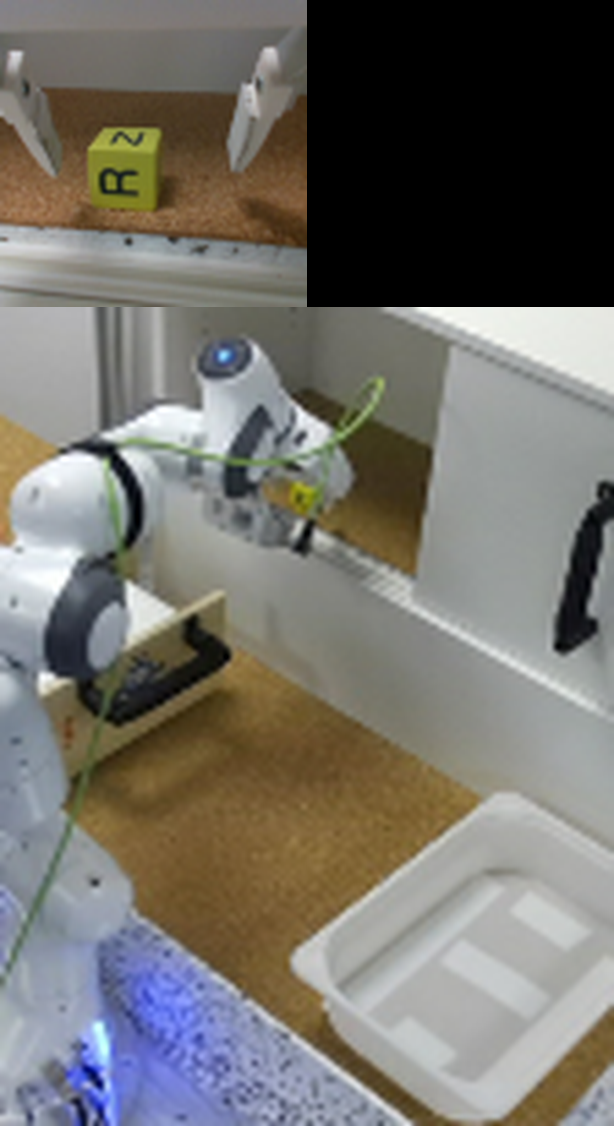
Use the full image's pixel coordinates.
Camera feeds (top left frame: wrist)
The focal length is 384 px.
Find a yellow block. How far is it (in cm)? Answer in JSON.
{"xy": [122, 169], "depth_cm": 19.3}
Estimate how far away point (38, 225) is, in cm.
19.4
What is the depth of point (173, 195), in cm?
22.0
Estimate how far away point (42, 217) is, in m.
0.199
